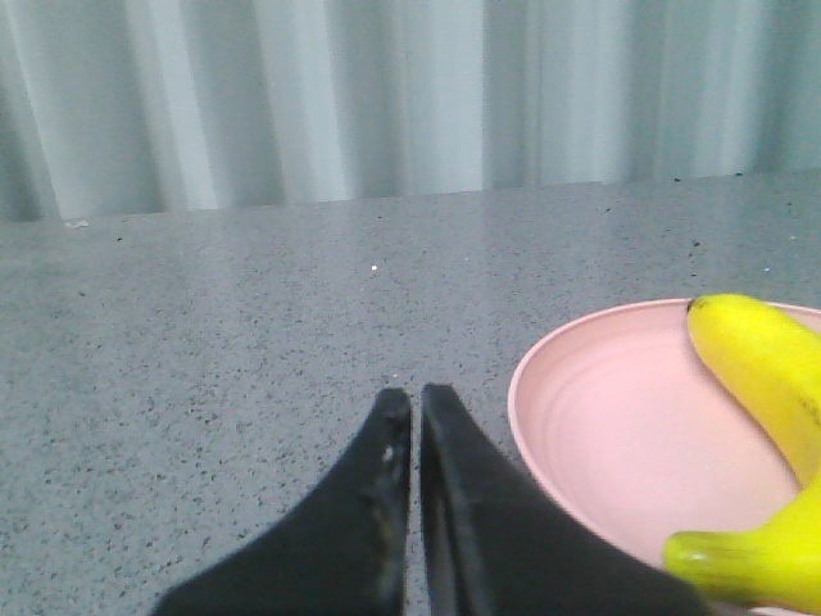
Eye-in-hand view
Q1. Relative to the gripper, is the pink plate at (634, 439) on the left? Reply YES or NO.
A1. NO

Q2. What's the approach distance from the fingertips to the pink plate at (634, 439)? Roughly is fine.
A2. About 6 in, forward only.

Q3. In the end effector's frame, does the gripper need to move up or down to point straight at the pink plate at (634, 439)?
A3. You'd move down.

